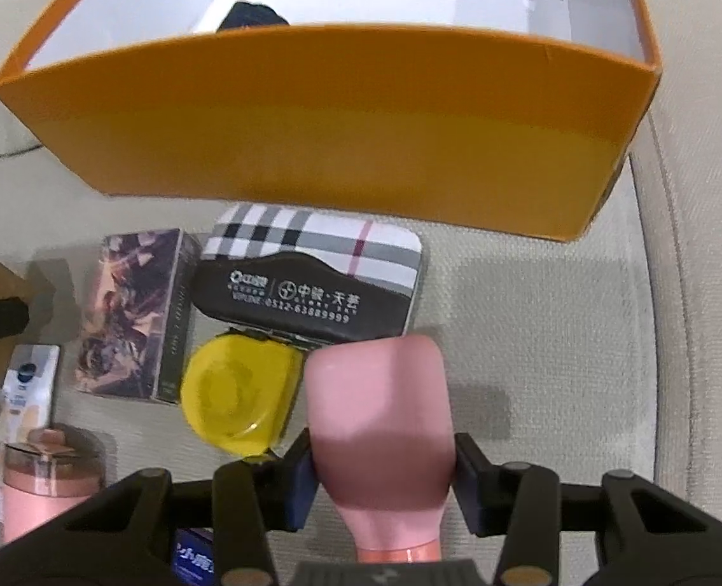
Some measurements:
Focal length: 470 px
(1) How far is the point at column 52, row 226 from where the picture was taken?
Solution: It's 29.6 cm away.
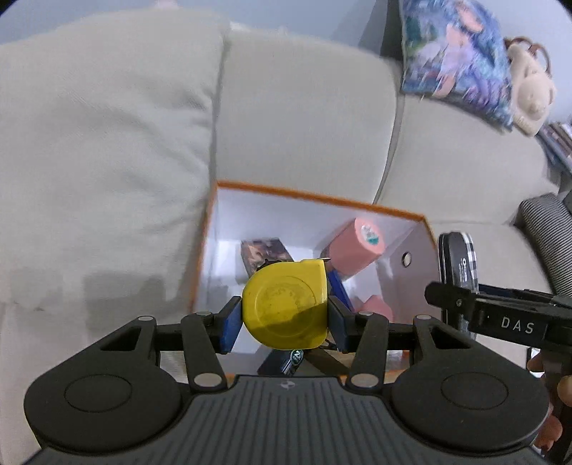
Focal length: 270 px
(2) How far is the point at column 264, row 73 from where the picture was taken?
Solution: It's 33.9 cm away.
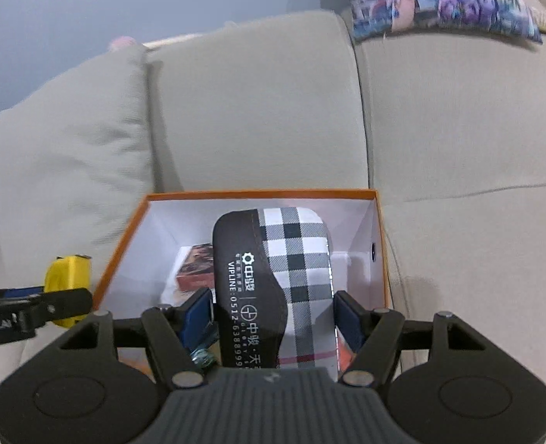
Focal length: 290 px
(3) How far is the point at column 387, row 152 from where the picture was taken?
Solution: It's 36.6 cm away.
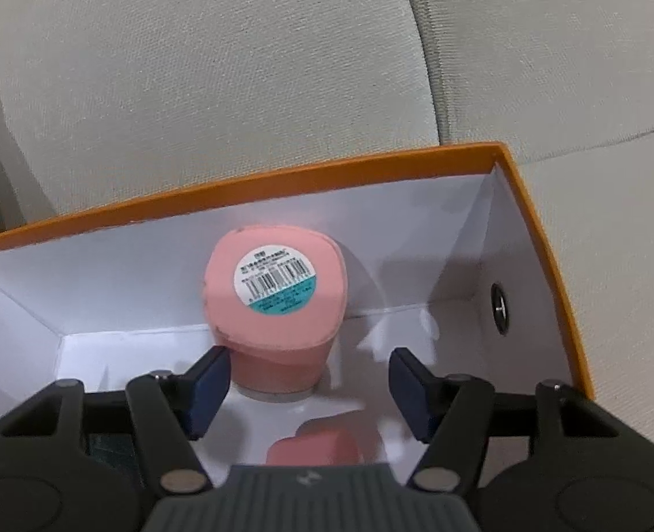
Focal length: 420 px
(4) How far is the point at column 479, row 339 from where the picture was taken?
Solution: It's 19.6 cm away.
